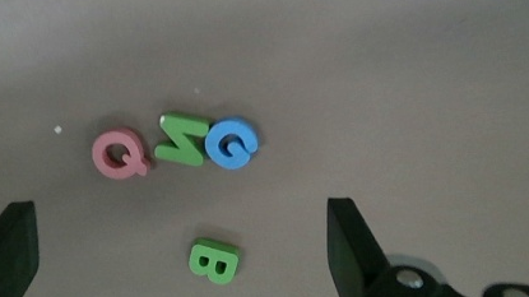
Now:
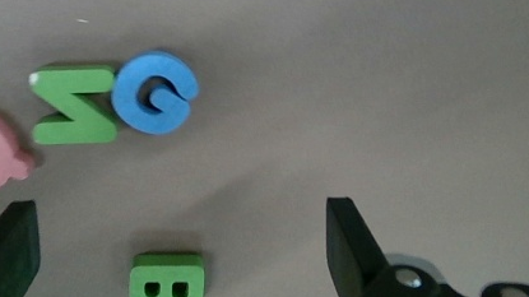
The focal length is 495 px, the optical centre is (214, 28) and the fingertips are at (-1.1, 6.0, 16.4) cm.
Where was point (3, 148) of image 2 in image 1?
[135, 154]
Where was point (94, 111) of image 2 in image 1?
[193, 146]
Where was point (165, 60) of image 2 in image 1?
[241, 126]
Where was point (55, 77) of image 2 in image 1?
[174, 121]
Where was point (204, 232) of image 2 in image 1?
[243, 234]
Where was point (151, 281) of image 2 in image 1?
[204, 255]
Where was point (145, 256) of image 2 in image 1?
[203, 240]
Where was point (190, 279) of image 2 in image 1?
[228, 261]
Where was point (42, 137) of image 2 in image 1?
[159, 153]
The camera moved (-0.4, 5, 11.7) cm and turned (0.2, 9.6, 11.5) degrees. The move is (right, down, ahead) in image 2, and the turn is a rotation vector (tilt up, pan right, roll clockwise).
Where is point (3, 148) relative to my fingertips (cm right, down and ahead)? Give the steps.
Same point in image 1: (135, 154)
Lens distortion: small
Without the rotation = (135, 154) rotated by (-0.2, -9.6, -11.5) degrees = (76, 183)
Disparity in x = 76 - 3 = 73 px
Pixels from centre = 76 - 214 = -138 px
Depth = (focal length × move right - pixels from centre × move ahead) / disparity = (495 × (-0.4) - (-138) × 11.7) / 73 = (-198 - (-1614.6)) / 73 = 1416.6 / 73 = 19.4 cm
Right of the camera = (x - centre x) × depth / focal length = (3 - 214) × 19.4 / 495 = -8.3 cm
Down from the camera = (y - centre y) × depth / focal length = (148 - 28) × 19.4 / 495 = 4.7 cm
Offset = (right, down, depth) - fingertips = (-8.3, 4.7, 19.4) - (-1.1, 6.0, 16.4) = (-7.2, -1.3, 3.0) cm
Between the fingers? no
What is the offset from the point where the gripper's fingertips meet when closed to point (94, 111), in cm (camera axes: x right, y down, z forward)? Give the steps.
Same point in image 1: (193, 146)
Lens distortion: small
Without the rotation = (193, 146) rotated by (-0.2, -9.6, -11.5) degrees = (134, 160)
Disparity in y = 160 - 111 = 49 px
Pixels from centre = 160 - 28 = 132 px
Depth = (focal length × move down - pixels from centre × move ahead) / disparity = (495 × 5 - 132 × 11.7) / 49 = (2475 - 1544.4) / 49 = 930.6 / 49 = 19.0 cm
Right of the camera = (x - centre x) × depth / focal length = (94 - 214) × 19.0 / 495 = -4.6 cm
Down from the camera = (y - centre y) × depth / focal length = (111 - 28) × 19.0 / 495 = 3.2 cm
Offset = (right, down, depth) - fingertips = (-4.6, 3.2, 19.0) - (-1.1, 6.0, 16.4) = (-3.5, -2.8, 2.6) cm
Between the fingers? no
